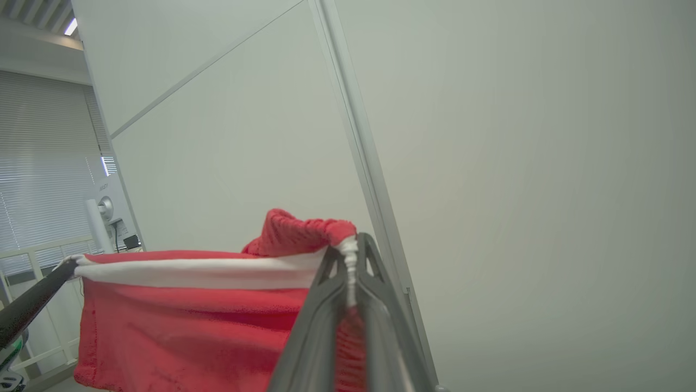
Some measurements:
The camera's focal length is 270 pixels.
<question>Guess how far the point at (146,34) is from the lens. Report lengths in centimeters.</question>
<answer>96.0 cm</answer>
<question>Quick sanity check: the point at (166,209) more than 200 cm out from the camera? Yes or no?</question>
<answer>No</answer>
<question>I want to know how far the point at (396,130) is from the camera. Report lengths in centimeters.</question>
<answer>60.9 cm</answer>
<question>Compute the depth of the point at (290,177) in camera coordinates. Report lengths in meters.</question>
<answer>0.764 m</answer>
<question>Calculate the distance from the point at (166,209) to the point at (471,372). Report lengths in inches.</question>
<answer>45.3 in</answer>
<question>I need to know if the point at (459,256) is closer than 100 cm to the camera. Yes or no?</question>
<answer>Yes</answer>
